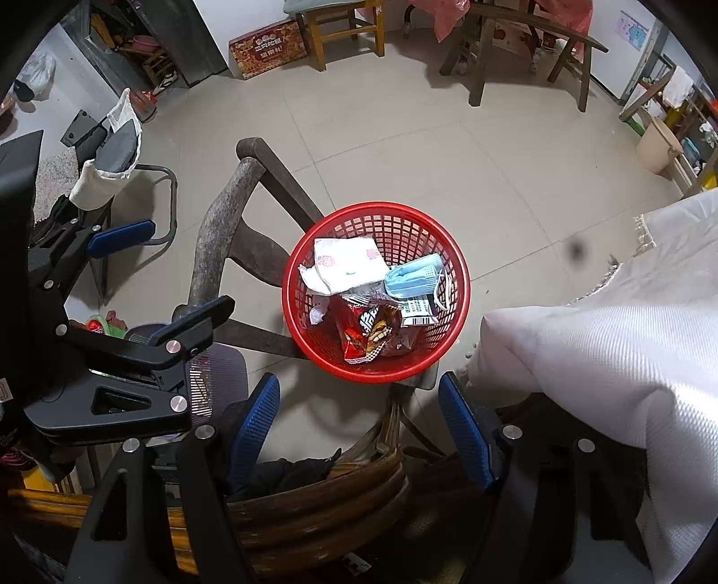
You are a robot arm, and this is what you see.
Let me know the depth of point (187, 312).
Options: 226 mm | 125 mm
226 mm
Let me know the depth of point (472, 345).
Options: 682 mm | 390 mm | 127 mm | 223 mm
682 mm
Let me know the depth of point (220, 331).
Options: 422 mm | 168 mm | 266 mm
266 mm
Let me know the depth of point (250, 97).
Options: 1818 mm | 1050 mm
1050 mm
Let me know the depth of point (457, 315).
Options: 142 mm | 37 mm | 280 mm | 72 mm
280 mm
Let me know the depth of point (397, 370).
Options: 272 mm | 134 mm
272 mm
